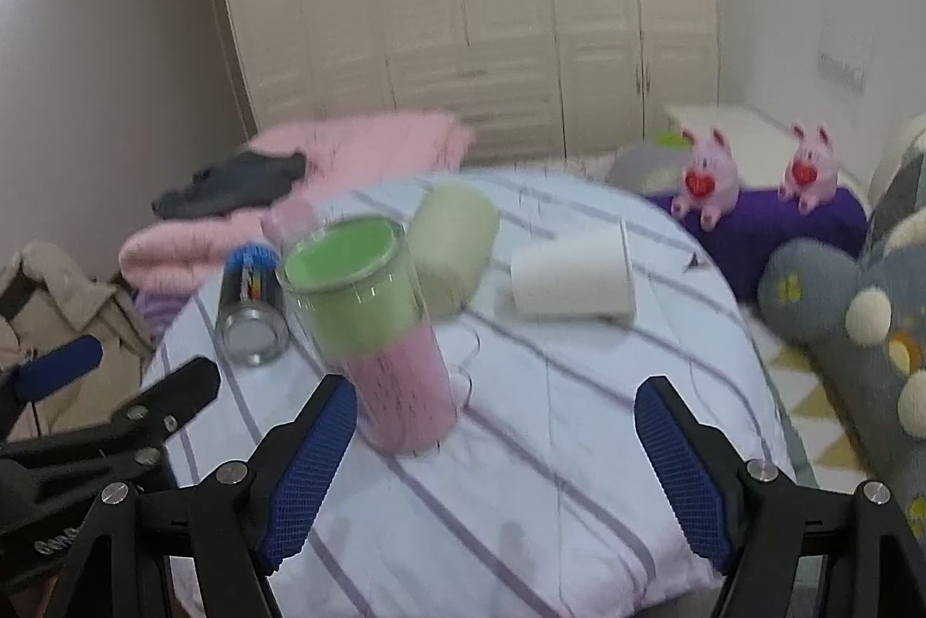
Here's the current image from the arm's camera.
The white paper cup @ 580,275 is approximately 0.058 m in width.
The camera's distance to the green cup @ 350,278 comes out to 0.187 m.
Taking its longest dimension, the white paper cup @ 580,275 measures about 0.085 m.
